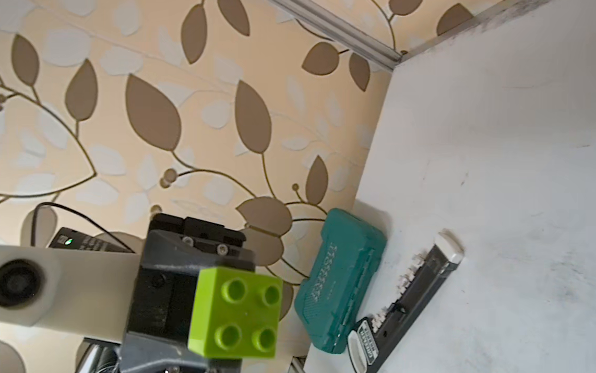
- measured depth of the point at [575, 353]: 31.9 centimeters
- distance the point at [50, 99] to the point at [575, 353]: 89.2 centimeters
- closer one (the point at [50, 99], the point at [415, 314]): the point at [415, 314]
